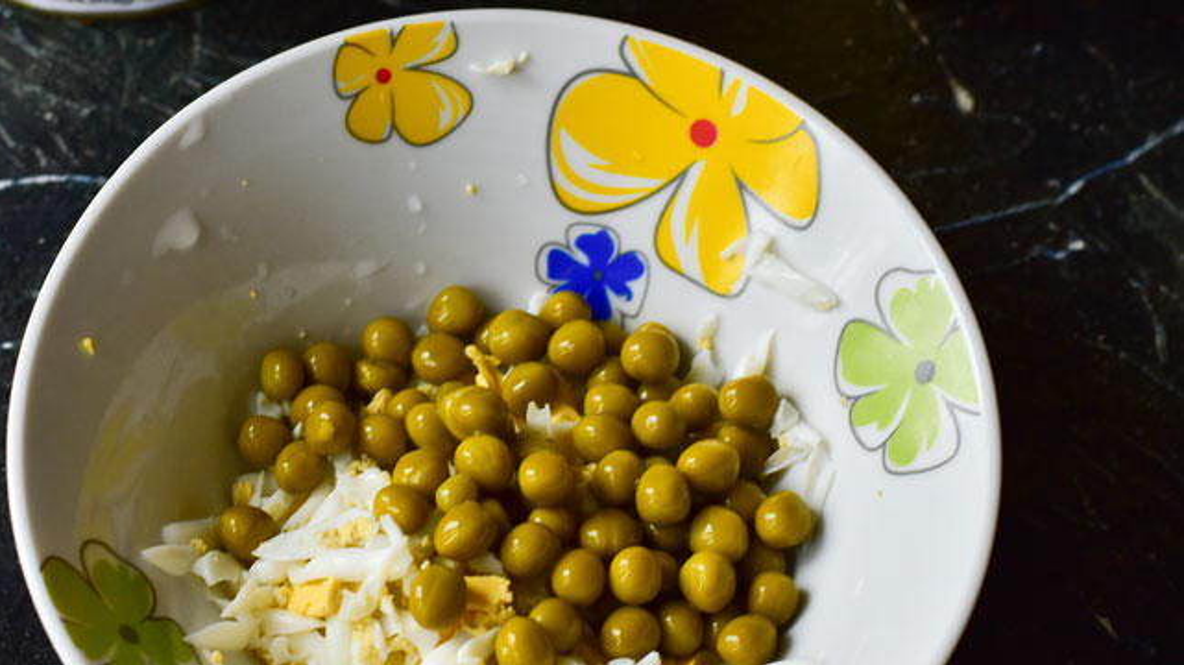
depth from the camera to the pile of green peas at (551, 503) 280 mm
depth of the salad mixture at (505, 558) 277 mm
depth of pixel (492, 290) 308 mm
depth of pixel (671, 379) 297 mm
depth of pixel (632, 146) 288 mm
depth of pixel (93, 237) 269 mm
